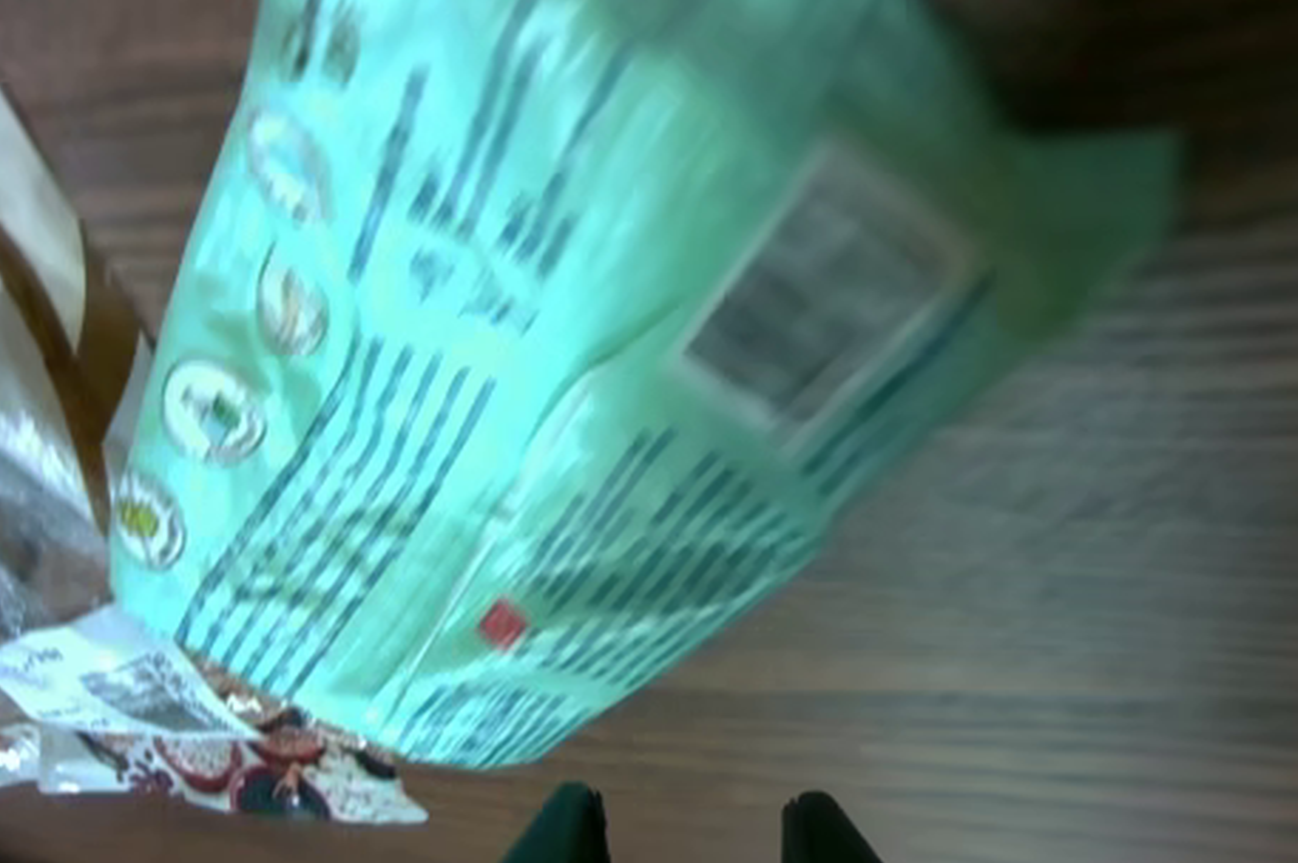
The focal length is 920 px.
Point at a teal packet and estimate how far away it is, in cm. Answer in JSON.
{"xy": [631, 245], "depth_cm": 7.9}
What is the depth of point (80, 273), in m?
0.135
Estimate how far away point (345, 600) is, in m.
0.115
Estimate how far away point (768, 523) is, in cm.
9.6
